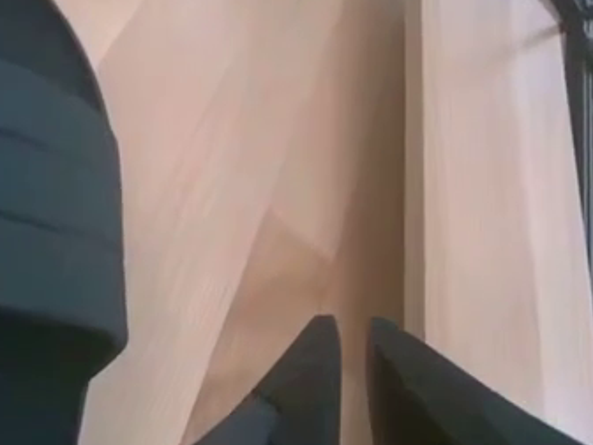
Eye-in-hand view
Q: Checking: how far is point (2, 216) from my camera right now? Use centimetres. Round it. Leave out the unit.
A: 13
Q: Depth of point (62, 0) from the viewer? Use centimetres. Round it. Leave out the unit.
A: 22
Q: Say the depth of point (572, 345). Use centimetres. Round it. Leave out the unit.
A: 36
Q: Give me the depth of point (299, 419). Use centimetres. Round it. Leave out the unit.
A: 7
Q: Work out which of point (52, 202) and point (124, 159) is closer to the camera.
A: point (52, 202)
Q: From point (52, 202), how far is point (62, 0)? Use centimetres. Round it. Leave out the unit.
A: 12
